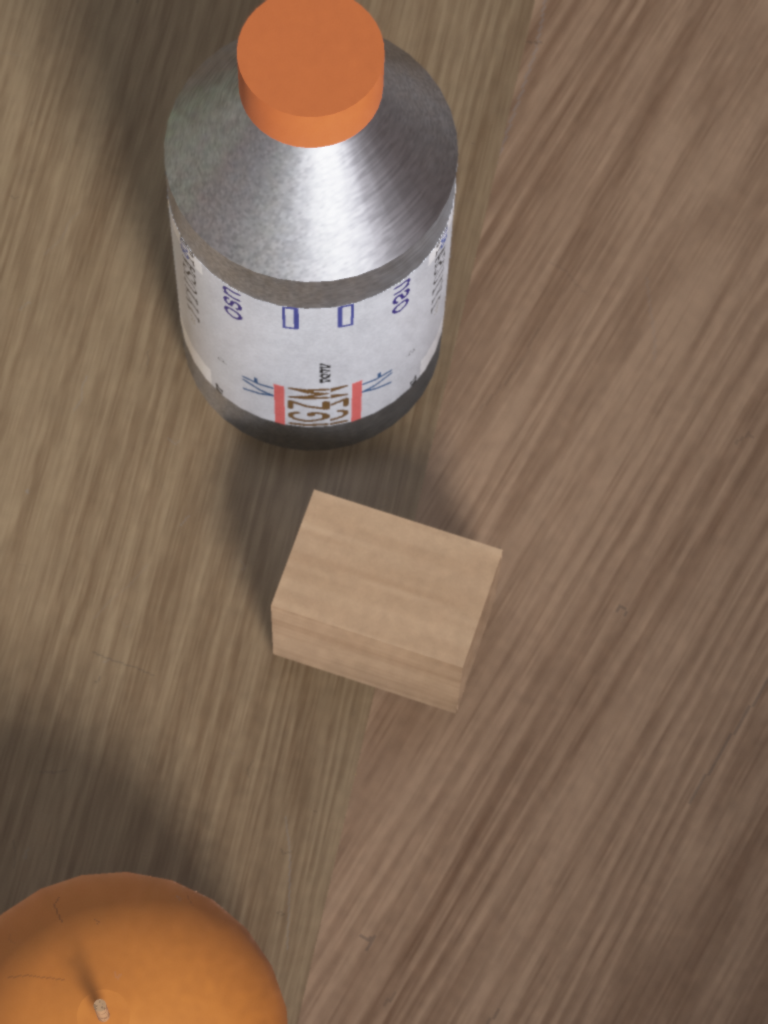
Query: How far from the point at (319, 299) is the block seen at (384, 601)? I need it in inches.
Result: approximately 2.9 in
Query: distance camera the block seen at (384, 601)
I need it in inches.
Result: approximately 25.8 in
Query: Could you work out the distance between the point at (141, 882) and the bottle seen at (311, 225)? I need it in inches.
Result: approximately 5.6 in
Query: What's the distance from my viewpoint to the bottle seen at (311, 225)? I need it in inches.
Result: approximately 24.1 in
Query: What is the true 3D distance from the point at (222, 651) to the point at (311, 182)? I need it in inches.
Result: approximately 5.2 in
Query: Work out how far the point at (222, 651) is from the camera's viewpoint. I need it in inches.
Result: approximately 27.1 in
Query: What's the distance to the point at (319, 299) from the camera position? I need it in inches.
Result: approximately 24.7 in
Query: Measure the point at (402, 359) to the point at (205, 93), straight line. I need it in inches.
Result: approximately 3.4 in
